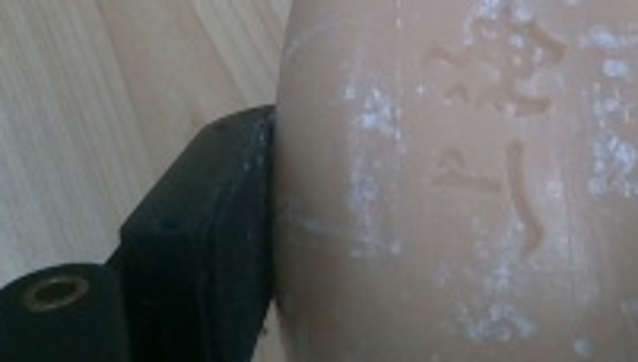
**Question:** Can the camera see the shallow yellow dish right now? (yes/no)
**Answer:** No

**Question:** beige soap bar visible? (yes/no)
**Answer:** Yes

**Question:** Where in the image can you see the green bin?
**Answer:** No green bin in view

